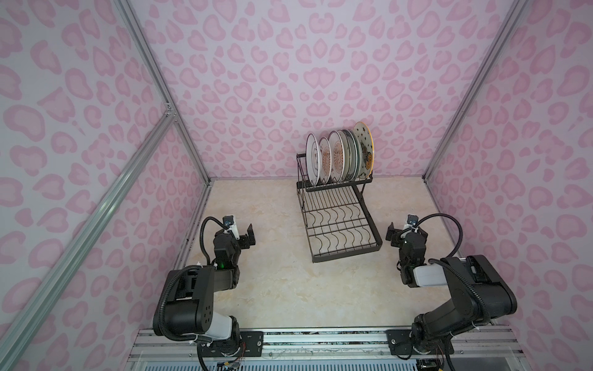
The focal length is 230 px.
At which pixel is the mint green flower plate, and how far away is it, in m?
(354, 172), 0.841 m
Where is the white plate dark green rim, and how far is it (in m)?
(353, 171), 0.841 m
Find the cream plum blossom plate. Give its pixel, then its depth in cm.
(346, 173), 83.7 cm
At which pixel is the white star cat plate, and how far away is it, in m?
(367, 158), 0.868 m
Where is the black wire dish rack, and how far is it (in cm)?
(340, 222), 102.7 cm
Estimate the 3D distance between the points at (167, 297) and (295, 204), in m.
0.738
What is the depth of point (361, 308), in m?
0.821
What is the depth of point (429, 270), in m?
0.626
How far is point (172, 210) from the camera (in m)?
0.982
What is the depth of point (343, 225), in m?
1.019
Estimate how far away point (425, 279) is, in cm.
68.1
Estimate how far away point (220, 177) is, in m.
1.267
